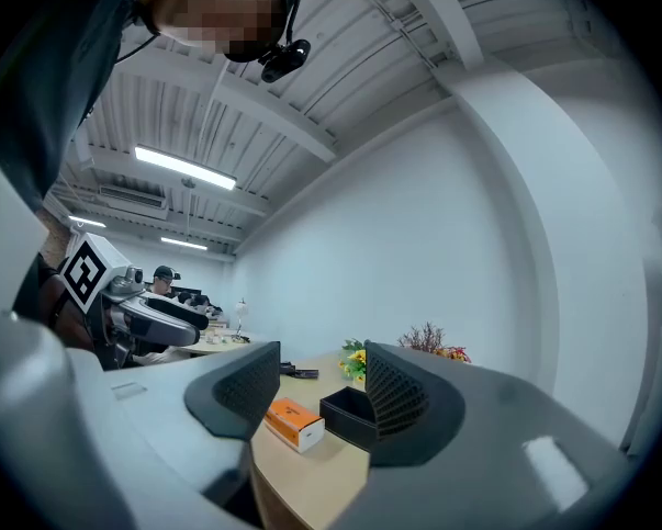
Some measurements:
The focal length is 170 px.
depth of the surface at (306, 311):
1833 millimeters
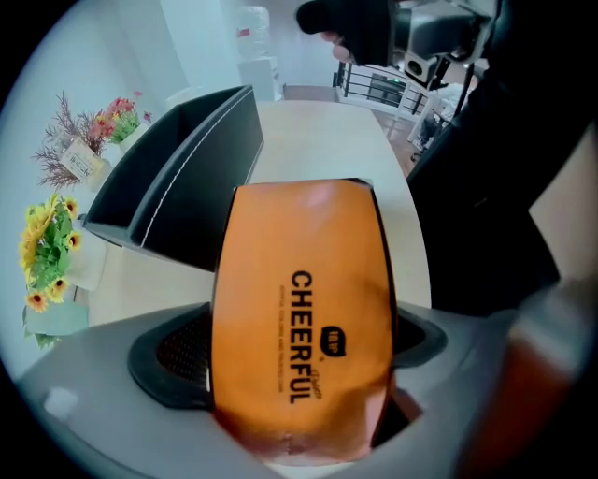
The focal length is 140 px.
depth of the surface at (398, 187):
165 millimeters
